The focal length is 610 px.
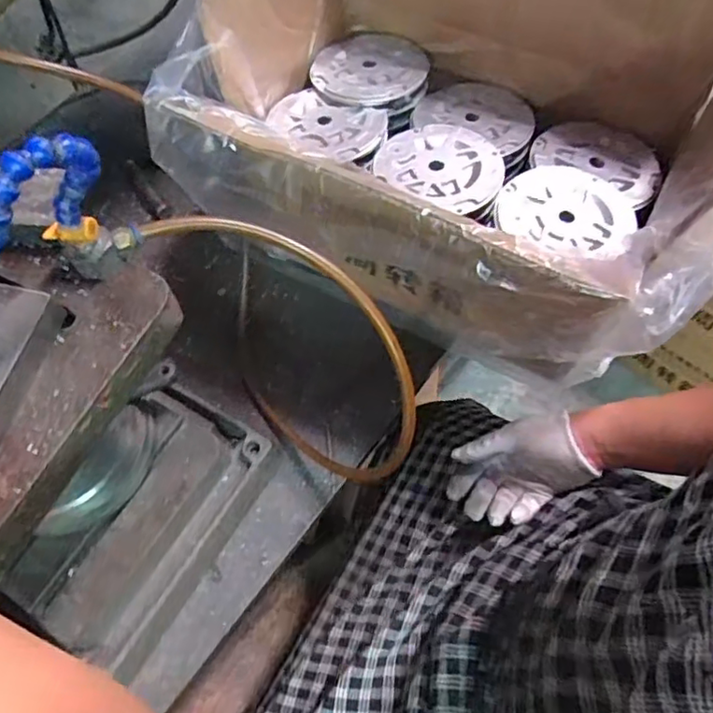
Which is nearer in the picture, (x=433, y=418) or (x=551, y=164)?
(x=551, y=164)

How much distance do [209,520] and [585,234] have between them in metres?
0.48

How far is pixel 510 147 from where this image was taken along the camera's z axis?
2.260 ft

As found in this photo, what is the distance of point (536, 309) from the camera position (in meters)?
0.48

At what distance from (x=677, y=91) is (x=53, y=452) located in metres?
0.68

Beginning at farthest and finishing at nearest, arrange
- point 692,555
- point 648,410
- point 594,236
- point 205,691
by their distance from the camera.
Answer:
point 205,691 > point 594,236 > point 648,410 > point 692,555

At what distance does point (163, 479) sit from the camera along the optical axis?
624 mm

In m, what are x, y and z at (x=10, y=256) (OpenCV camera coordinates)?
(-0.268, -0.075, 0.466)

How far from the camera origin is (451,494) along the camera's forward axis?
2.067 ft

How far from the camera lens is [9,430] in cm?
39.7

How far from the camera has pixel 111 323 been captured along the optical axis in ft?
1.41

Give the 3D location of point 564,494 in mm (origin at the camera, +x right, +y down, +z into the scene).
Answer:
(200, 136, 595)

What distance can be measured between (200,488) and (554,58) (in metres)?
0.61

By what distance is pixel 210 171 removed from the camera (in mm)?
545

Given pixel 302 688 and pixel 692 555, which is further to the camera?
pixel 302 688

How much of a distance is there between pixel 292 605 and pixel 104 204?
28.21 inches

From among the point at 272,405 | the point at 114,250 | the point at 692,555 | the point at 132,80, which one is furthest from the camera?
the point at 132,80

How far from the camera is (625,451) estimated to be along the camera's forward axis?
21.72 inches

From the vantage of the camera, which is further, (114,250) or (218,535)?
(218,535)

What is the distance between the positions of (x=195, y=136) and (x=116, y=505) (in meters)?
0.36

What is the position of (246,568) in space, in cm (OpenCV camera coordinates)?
(-12.0, 23.2, 65.4)

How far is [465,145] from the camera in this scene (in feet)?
2.21

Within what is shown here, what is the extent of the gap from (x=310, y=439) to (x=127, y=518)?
0.21 m
